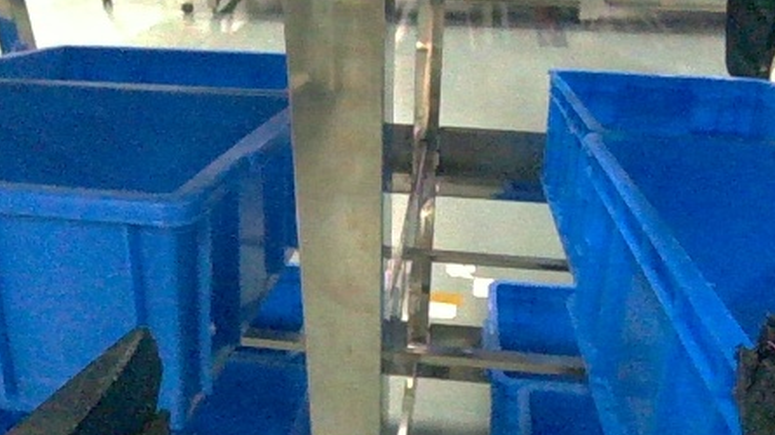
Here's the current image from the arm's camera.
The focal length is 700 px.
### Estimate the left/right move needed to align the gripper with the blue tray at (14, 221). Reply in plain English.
I'd say 9.5 inches left.

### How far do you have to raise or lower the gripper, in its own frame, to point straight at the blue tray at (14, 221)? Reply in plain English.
The gripper should go 6.4 inches down.

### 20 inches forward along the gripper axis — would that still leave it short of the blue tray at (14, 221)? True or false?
False.

